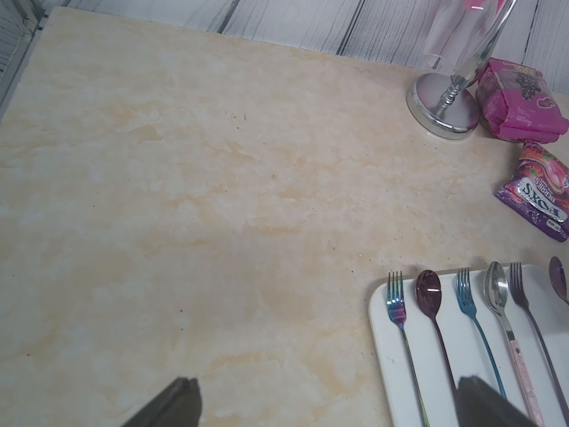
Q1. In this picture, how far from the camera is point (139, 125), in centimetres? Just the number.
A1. 36.8

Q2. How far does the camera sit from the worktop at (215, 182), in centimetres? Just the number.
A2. 34.8

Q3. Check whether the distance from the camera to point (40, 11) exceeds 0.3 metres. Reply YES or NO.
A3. YES

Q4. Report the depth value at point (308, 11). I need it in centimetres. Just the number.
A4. 48.9

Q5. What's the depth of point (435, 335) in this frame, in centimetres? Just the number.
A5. 30.2

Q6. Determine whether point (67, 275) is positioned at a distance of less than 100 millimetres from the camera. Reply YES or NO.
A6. NO

